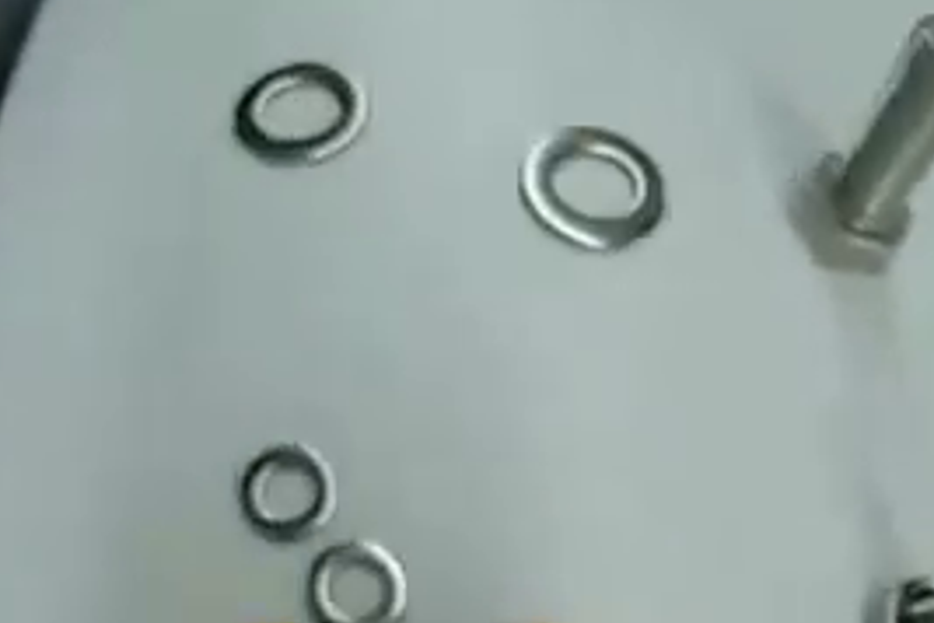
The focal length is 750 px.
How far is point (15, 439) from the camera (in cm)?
15.4
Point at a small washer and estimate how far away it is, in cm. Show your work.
Location: (344, 558)
Endpoints: (309, 589), (407, 589)
Apparent size = 407 - 309 = 98 px
Actual size ≈ 1.9 cm
Depth = focal length * actual size / apparent size = 750 * 1.9 / 98 = 14.5 cm
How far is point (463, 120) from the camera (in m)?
0.190
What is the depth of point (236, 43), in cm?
21.1
